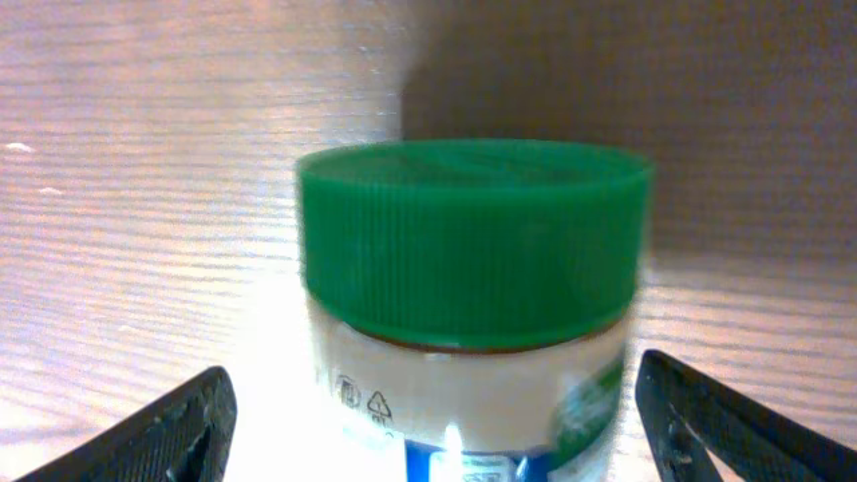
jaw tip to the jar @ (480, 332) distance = 1.4 inches
